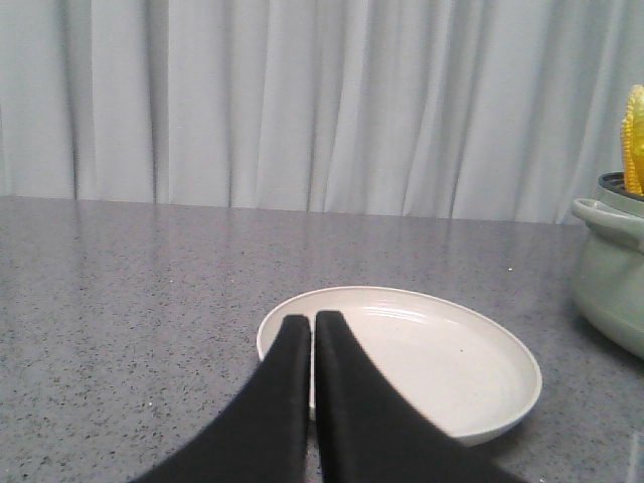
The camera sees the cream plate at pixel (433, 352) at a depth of 38.9 centimeters.
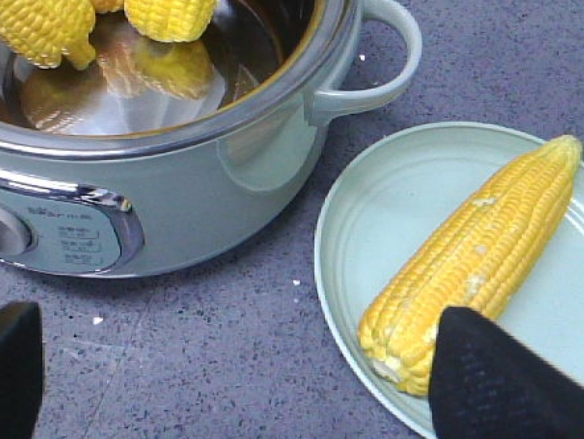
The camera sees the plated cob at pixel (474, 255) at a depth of 34.0 centimeters.
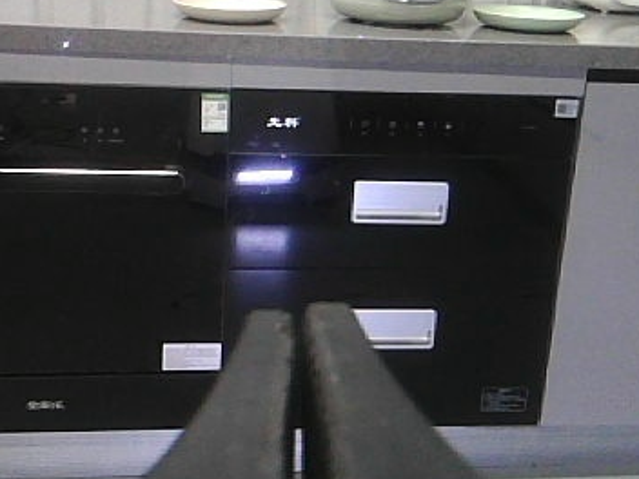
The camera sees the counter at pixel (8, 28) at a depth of 131.9 centimeters.
